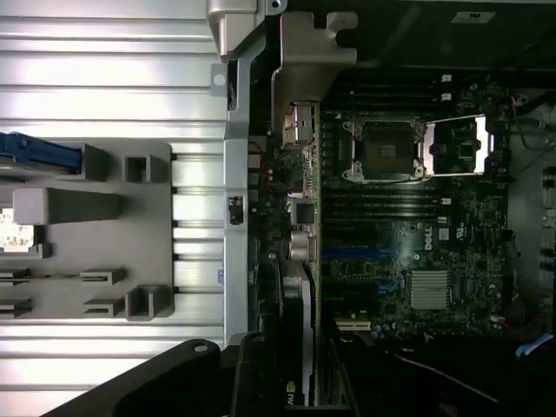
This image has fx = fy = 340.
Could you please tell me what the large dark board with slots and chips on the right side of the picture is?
It is a computer motherboard.
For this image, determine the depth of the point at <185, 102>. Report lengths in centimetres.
40.4 cm.
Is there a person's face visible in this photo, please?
No, there isn't.
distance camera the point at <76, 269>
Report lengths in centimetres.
40.3 cm.
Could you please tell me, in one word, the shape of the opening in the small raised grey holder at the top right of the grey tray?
Square
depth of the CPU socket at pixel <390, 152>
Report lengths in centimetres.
38.9 cm.
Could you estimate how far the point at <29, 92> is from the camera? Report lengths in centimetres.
40.5 cm.
